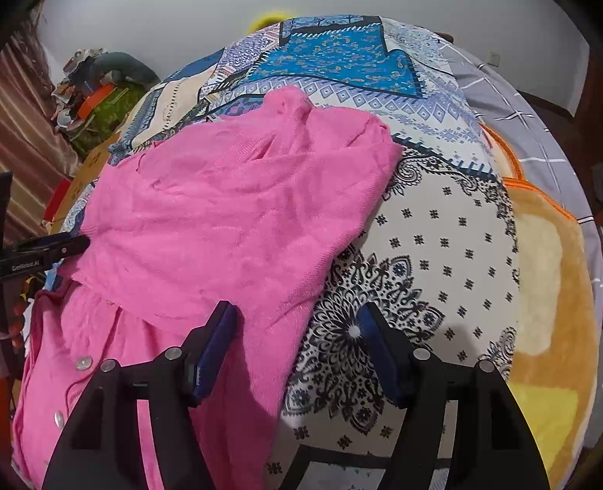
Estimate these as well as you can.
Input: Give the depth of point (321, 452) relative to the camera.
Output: 7.8 cm
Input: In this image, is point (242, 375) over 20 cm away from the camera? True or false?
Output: False
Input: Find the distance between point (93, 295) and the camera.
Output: 13.1 cm
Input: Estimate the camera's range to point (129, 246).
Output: 13.8 cm
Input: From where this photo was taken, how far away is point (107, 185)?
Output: 20.5 cm
